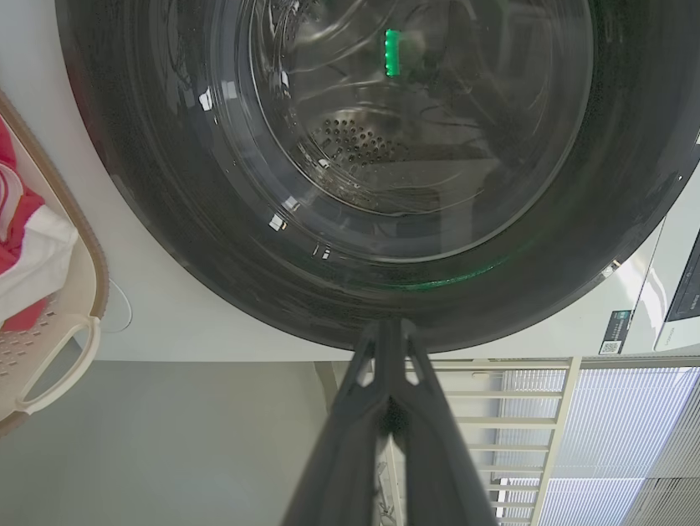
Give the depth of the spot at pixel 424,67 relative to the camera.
About 33.0 centimeters.
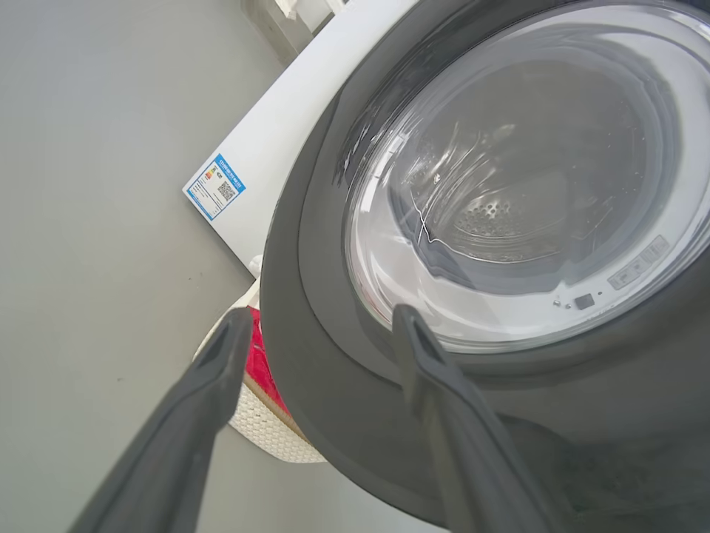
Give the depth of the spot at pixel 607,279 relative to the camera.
About 50.6 centimeters.
